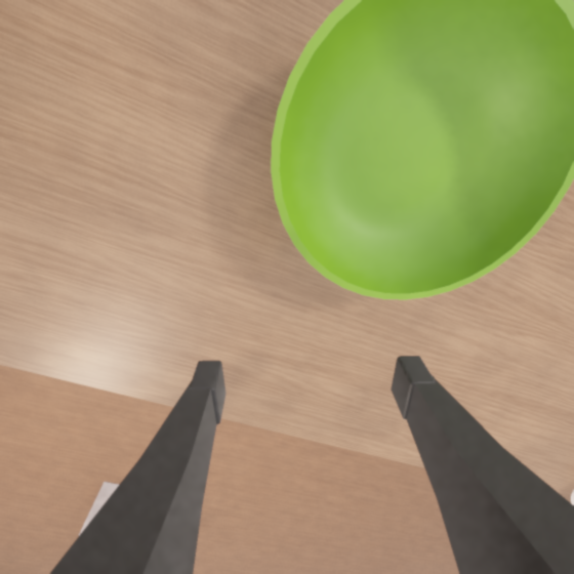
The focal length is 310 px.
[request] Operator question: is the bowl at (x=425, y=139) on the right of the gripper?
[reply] Yes.
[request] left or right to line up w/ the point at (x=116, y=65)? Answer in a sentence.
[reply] For alignment with the point at (x=116, y=65), the direction of travel is left.
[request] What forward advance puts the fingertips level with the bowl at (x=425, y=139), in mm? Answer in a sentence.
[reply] Along where the gripper points, the separation between its tips and the bowl at (x=425, y=139) is 58 millimetres.
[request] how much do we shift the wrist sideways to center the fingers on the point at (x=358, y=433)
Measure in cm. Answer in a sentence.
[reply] Relative to the jaws, the side-to-side position of the point at (x=358, y=433) is 4.5 centimetres right.
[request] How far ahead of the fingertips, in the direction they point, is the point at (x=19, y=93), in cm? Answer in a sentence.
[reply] To be level with the point at (x=19, y=93), the gripper must still advance 6.1 centimetres.
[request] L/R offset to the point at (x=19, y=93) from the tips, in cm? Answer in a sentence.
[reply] The side offset from the fingertips to the point at (x=19, y=93) works out to 11.4 centimetres left.
